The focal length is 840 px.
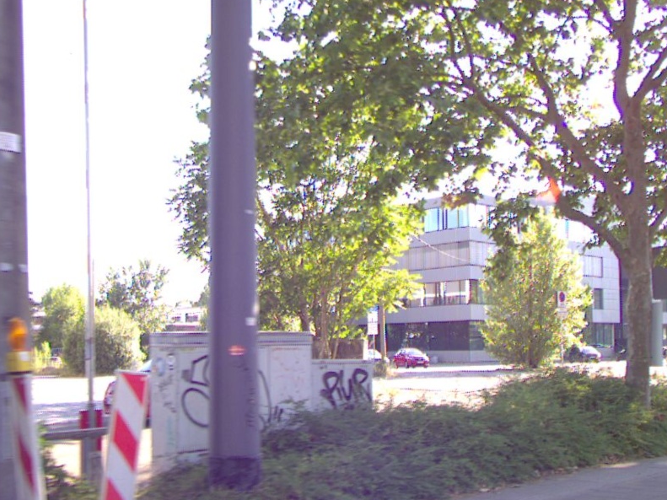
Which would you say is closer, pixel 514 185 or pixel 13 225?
pixel 13 225

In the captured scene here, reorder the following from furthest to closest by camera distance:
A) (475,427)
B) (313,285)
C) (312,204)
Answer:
(313,285), (312,204), (475,427)

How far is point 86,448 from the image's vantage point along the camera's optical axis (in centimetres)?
1249

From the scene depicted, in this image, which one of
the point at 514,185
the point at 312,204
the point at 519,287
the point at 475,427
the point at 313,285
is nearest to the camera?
the point at 475,427

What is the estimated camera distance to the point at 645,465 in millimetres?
9646

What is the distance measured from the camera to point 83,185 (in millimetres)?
8949

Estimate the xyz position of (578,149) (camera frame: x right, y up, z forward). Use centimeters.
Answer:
(364, 142, 1323)

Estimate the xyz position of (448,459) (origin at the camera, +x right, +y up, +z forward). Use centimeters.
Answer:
(111, -198, 820)

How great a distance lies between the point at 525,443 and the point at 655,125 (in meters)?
7.47

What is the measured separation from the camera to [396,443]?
8.59 meters

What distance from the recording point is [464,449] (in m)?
8.60

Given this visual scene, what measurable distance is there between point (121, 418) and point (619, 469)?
5860mm

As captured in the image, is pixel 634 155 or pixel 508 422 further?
pixel 634 155

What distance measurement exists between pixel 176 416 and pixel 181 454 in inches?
15.0

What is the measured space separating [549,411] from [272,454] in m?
3.71

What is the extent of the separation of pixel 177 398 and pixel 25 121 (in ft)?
11.6

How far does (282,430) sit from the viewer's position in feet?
29.8

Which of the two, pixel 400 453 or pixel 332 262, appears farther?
pixel 332 262

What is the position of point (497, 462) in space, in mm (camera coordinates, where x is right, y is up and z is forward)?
(1691, -2140, 8806)

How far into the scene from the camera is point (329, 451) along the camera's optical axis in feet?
26.9

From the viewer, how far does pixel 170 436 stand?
8.50m

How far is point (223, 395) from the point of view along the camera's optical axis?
6933 mm

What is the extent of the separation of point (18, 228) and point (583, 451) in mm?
7083
